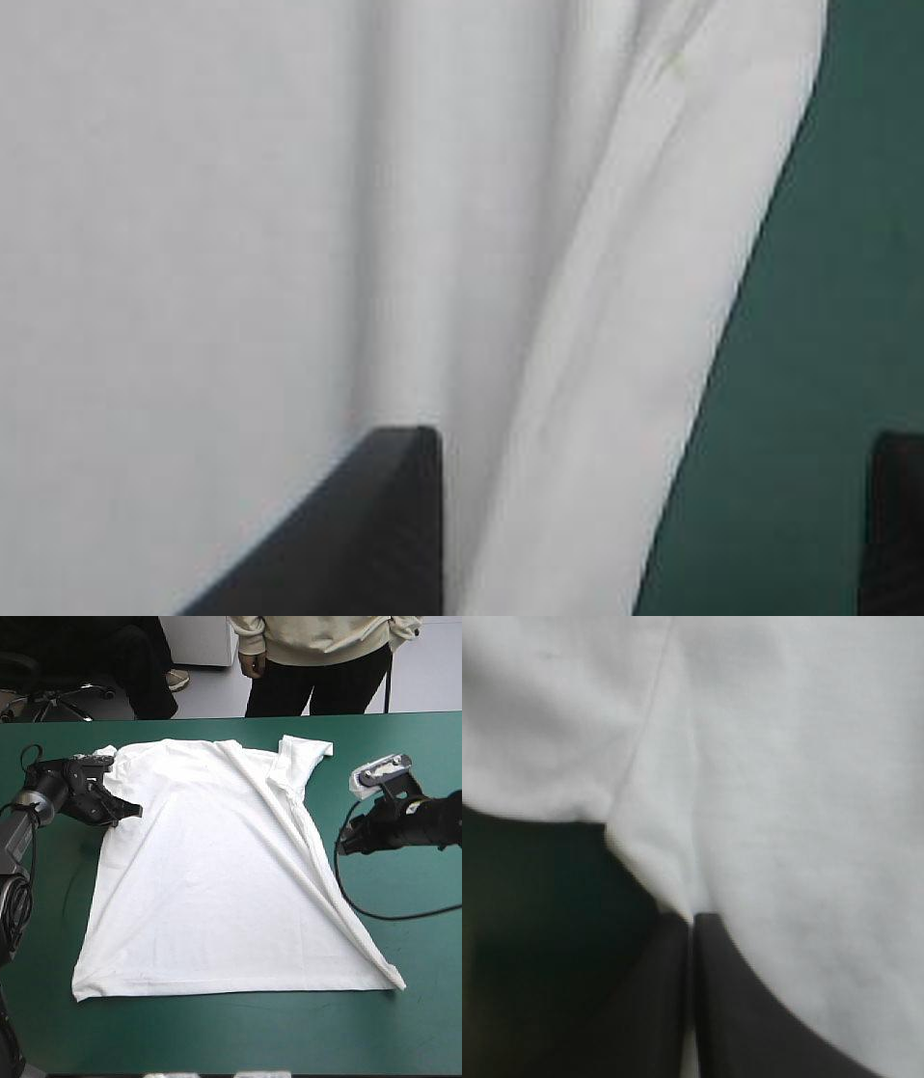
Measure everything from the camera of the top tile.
The estimated depth of the long ridge at (682, 91) from the camera is 30.2 centimeters.
Relative to the jaws, the side-to-side position of the long ridge at (682, 91) is 0.8 centimeters right.
